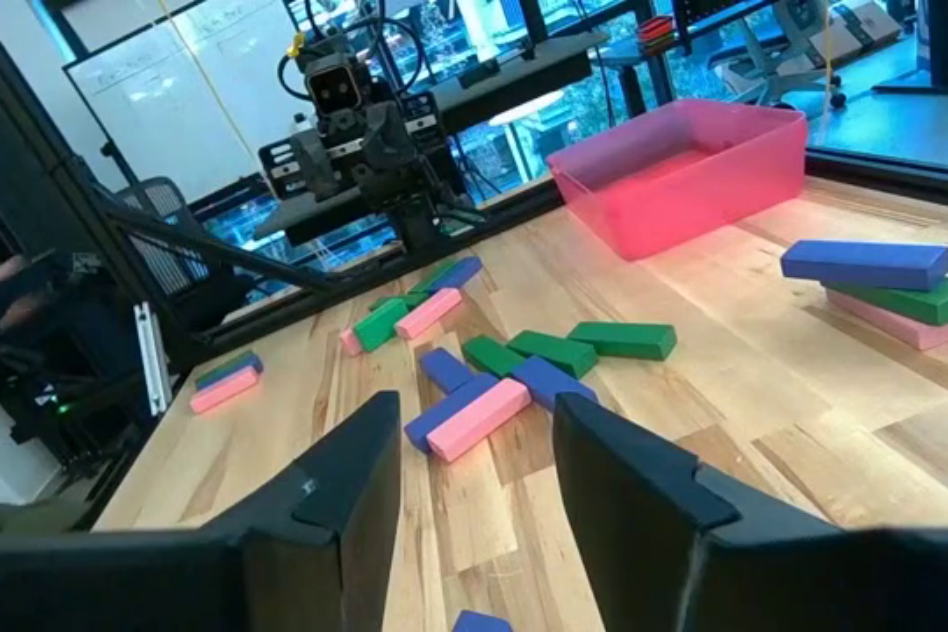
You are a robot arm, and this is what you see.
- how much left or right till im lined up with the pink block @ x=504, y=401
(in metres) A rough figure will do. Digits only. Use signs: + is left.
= -0.03
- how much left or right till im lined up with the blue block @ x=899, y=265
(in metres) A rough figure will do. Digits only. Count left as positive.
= -0.23
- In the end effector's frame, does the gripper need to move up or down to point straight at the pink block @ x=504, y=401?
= down
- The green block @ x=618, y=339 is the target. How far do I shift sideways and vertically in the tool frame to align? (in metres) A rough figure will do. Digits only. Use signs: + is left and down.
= (-0.12, 0.10)
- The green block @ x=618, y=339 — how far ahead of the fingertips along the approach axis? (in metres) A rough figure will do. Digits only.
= 0.27
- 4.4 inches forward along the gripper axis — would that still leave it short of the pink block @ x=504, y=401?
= Yes
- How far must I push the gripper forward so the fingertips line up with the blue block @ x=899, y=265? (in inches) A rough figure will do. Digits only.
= 8
